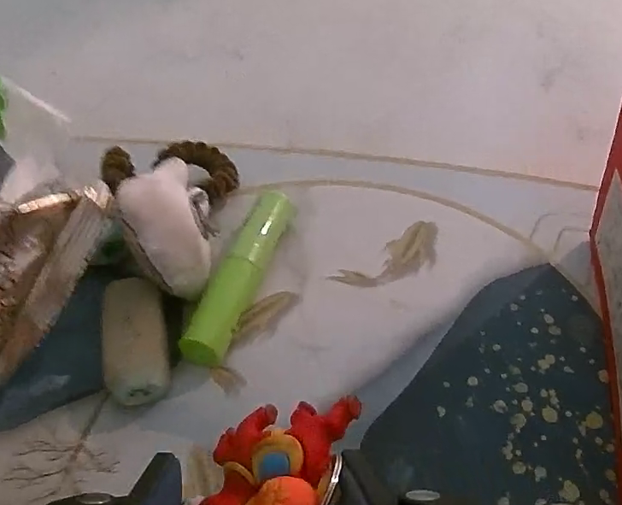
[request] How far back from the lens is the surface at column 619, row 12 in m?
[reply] 0.422
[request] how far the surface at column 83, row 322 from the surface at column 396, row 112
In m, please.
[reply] 0.193
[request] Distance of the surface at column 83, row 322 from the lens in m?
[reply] 0.245
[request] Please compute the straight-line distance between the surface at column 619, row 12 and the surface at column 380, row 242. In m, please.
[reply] 0.314
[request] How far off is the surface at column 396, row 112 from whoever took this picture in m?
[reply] 0.335
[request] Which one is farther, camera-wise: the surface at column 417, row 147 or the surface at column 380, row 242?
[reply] surface at column 417, row 147
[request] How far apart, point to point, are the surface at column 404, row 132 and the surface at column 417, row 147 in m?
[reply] 0.014
